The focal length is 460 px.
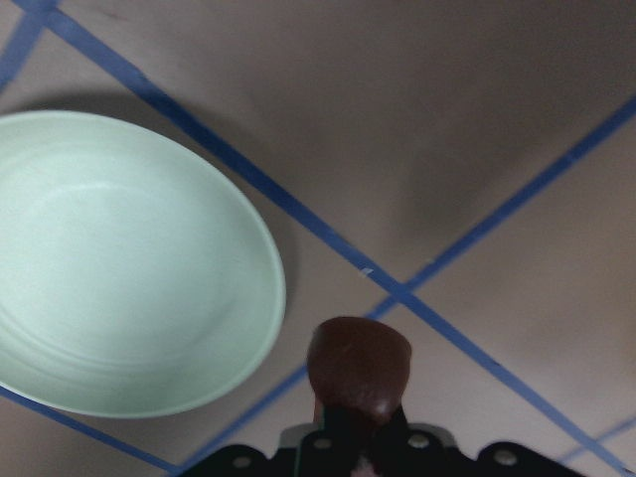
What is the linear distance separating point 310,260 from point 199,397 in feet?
0.376

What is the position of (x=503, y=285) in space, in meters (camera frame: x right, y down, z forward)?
(0.114, 0.030, 0.290)

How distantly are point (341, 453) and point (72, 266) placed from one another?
0.217 meters

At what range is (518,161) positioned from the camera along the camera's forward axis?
249 mm

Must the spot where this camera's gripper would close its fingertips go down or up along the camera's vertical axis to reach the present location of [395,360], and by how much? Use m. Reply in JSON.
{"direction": "up", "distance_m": 0.022}

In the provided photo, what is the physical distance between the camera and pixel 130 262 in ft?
0.868

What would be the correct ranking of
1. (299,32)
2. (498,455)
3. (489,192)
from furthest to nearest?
(489,192) → (299,32) → (498,455)

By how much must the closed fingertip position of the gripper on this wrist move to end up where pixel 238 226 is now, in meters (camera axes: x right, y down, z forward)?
(-0.058, -0.065, 0.090)

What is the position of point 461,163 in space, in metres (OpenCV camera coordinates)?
(0.075, -0.040, 0.248)

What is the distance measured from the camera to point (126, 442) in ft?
1.146

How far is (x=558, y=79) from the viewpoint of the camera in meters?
0.228

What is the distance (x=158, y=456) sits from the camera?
35.9 cm

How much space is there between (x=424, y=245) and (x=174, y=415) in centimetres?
22.0

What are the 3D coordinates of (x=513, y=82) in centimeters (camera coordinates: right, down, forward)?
(9.5, -7.7, 22.7)

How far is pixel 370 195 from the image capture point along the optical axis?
10.04 inches

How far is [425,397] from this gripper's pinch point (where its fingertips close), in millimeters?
199

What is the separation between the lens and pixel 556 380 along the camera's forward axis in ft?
1.103

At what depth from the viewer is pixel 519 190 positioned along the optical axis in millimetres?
257

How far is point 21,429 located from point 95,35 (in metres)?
0.290

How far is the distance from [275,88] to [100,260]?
141mm

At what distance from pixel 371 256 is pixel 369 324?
0.131 m

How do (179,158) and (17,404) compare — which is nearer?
(179,158)

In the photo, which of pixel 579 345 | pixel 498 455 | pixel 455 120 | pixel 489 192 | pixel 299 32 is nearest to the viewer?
pixel 498 455

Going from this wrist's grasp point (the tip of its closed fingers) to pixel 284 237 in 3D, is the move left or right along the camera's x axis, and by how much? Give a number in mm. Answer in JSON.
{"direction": "left", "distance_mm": 34}

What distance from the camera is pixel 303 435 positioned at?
12.1 centimetres

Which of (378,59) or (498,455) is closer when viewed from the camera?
(498,455)

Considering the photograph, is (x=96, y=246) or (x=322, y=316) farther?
(x=322, y=316)
